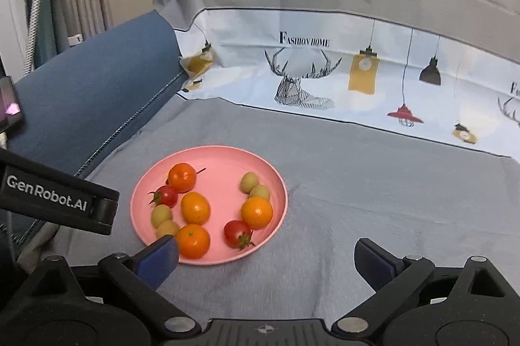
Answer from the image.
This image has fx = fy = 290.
Would you say the orange at pixel <255, 211> is wider than 6.9 cm?
A: No B: Yes
A: No
Which side of the yellow-green round fruit at pixel <171, 227> is the orange at pixel <255, 211> on in the image, left or right?
A: right B: left
A: right
